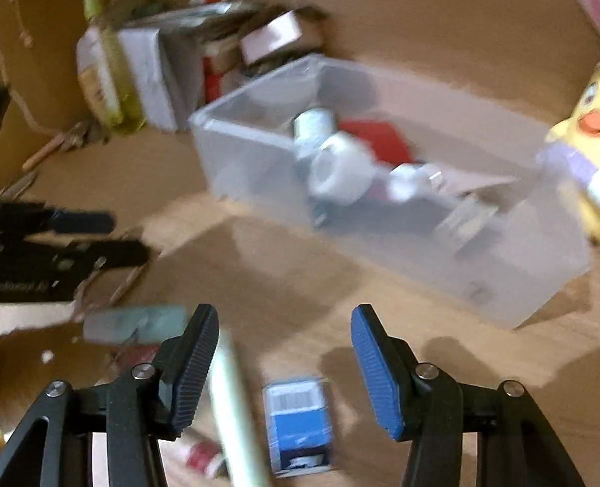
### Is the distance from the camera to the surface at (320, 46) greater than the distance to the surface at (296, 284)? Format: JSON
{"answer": true}

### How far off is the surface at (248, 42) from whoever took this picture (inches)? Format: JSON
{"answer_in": 11.5}

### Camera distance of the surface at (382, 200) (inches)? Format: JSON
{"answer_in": 6.2}

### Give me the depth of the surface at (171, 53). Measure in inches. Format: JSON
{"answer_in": 10.4}

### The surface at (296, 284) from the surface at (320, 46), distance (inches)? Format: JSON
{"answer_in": 12.1}

